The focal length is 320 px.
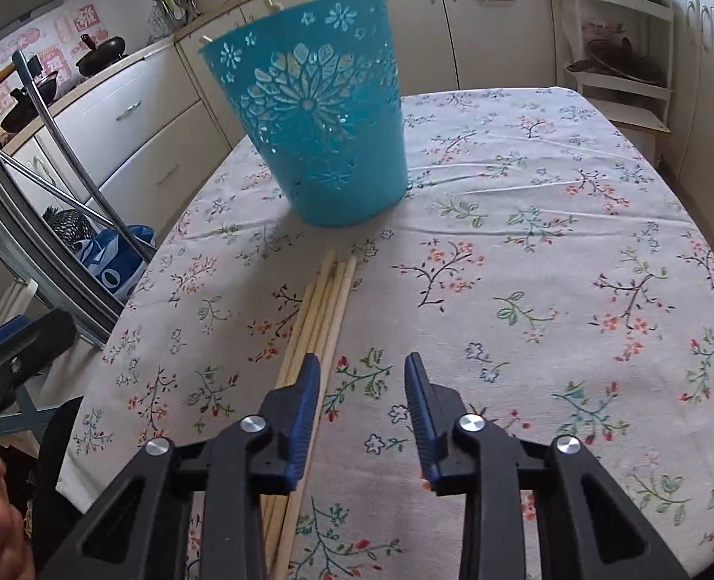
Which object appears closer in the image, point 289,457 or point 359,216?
point 289,457

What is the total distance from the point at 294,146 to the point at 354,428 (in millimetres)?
165

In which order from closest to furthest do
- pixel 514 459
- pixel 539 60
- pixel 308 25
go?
pixel 514 459, pixel 308 25, pixel 539 60

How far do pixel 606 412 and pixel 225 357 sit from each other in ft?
0.701

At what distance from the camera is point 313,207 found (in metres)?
0.228

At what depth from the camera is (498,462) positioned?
2.44 inches

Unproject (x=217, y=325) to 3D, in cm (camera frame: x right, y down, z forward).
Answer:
(-9.7, 2.5, 20.9)

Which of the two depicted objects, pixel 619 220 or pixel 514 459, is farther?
pixel 619 220

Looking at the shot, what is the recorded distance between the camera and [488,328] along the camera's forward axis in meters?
0.155

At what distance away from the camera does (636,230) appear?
15.8 cm

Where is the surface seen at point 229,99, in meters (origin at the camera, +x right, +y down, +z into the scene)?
(-0.083, -0.122, 0.169)

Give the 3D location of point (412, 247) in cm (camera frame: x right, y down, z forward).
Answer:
(3.6, -2.8, 20.7)

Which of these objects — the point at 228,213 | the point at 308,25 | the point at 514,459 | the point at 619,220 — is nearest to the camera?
the point at 514,459

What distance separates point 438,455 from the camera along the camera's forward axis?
7.3 centimetres

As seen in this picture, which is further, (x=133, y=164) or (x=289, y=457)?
(x=133, y=164)

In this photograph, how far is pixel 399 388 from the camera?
0.490 feet

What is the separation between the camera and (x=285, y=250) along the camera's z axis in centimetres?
24.0

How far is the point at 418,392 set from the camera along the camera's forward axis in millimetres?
94

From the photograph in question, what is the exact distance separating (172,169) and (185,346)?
1.275 metres

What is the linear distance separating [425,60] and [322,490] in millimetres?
1228

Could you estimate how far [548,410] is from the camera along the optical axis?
0.118 meters

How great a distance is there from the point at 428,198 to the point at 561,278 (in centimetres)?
11.7

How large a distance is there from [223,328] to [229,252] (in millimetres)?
82
